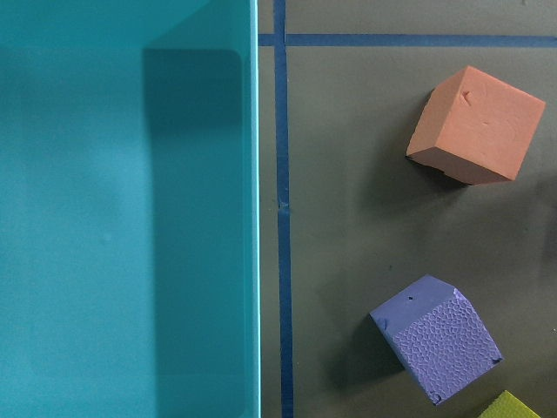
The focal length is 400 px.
[request] What's the minimum gripper opening that fits around the orange cube located at (479, 122)?
[reply] 8.2 centimeters
[request] Report the depth value at the orange cube located at (479, 122).
[reply] 28.0 centimeters
